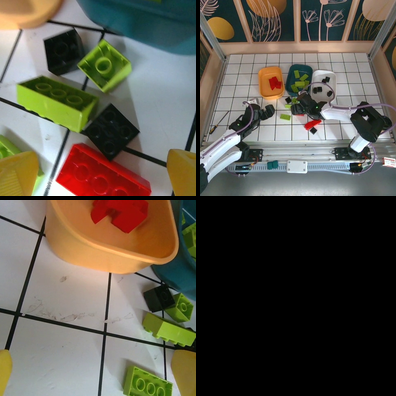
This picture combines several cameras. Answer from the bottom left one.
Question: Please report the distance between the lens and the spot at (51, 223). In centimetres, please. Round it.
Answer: It's 15 centimetres away.

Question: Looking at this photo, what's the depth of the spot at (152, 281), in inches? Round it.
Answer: I'd estimate 10 inches.

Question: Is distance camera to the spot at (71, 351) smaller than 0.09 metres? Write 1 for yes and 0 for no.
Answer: 0

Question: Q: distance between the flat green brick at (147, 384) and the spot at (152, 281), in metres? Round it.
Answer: About 0.15 metres, straight-line.

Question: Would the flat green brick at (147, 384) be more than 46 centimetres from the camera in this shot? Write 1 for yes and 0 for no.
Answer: 0

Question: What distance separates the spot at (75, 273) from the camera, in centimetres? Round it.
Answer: 20 centimetres or so.

